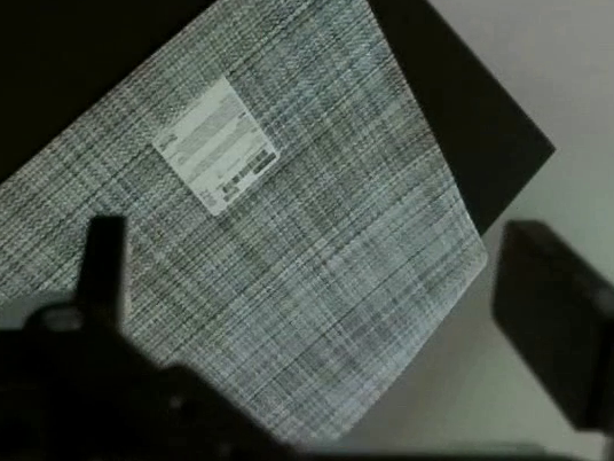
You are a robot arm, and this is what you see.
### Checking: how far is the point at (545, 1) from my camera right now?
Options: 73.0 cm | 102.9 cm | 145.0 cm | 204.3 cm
73.0 cm

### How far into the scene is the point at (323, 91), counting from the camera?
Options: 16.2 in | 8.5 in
16.2 in

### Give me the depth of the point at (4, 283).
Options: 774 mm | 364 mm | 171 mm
364 mm

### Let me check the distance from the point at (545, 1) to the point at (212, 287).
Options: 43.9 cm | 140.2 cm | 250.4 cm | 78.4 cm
43.9 cm

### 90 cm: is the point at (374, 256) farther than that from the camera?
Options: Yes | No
No

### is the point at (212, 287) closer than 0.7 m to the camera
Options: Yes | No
Yes

